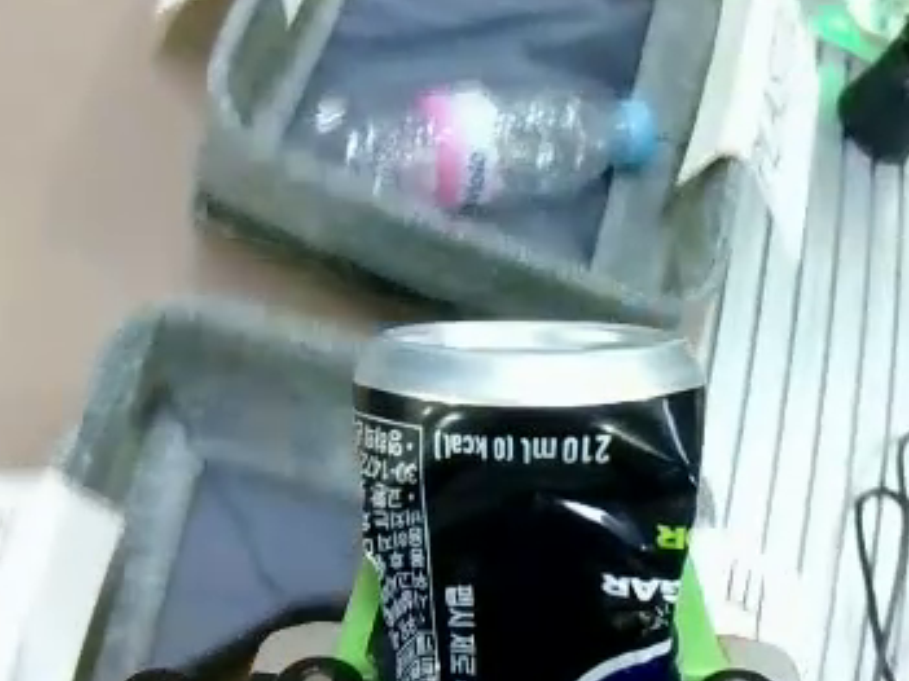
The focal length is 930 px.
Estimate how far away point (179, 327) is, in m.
0.30
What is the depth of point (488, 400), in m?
0.12
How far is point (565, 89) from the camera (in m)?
0.49
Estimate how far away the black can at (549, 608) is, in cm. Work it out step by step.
Real size ≈ 4.0 cm
Endpoints: (381, 608), (674, 608)
Size in the image = 674 - 381 = 293 px
Distance = focal length * real size / size in the image = 930 * 4.0 / 293 = 12.7 cm
